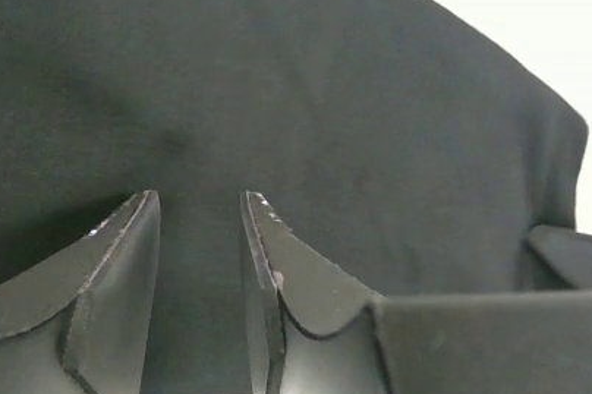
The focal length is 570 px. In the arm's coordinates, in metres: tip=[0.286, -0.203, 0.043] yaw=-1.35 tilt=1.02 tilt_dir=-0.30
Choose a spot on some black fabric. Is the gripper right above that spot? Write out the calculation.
Black fabric: pixel (34, 16)
Spot straight below the gripper: (160, 198)
Error right in the image ≈ -0.037 m
Error up in the image ≈ 0.047 m
Image right, in the arm's axes = (cos(yaw), sin(yaw)) = (cos(-1.35), sin(-1.35)) = (0.219, -0.976)
Image up, in the arm's axes = (-sin(yaw), cos(yaw)) = (0.976, 0.219)
Move = error right * image right + error up * image up = -0.037 * (0.219, -0.976) + 0.047 * (0.976, 0.219) = (0.038, 0.046) m
New position = tip + move = (0.286, -0.203) + (0.038, 0.046) = (0.324, -0.157) m
Distance to move = sqrt(0.038^2 + 0.046^2) = 0.060 m
Lined up (within 0.02 m)? 0.060 >= 0.02, so no
